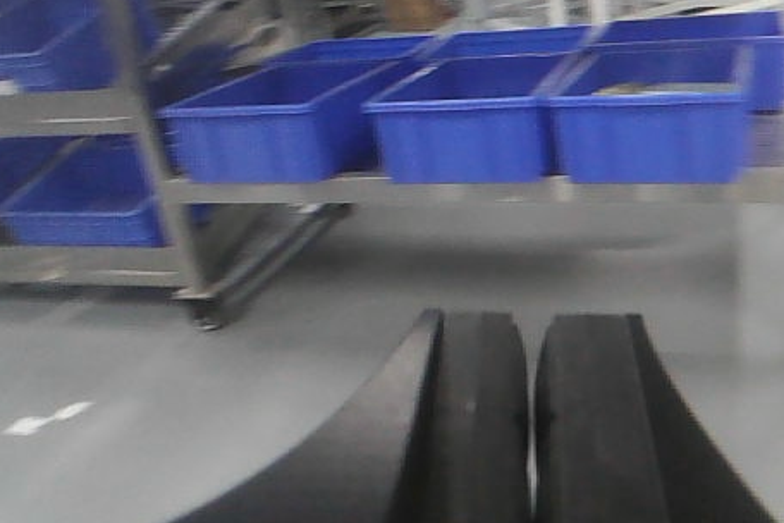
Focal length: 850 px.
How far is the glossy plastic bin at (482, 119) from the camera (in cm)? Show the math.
Real size ≈ 34.3 cm
Opposite edges: (376, 122), (546, 118)
Size in the image = sqrt((546 - 376)^2 + (122 - 118)^2) = 170 px
Distance = focal length * real size / size in the image = 850 * 34.3 / 170 = 171.5 cm
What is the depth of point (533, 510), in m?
0.082
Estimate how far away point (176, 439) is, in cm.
176.3
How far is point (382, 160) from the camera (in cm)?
177.7
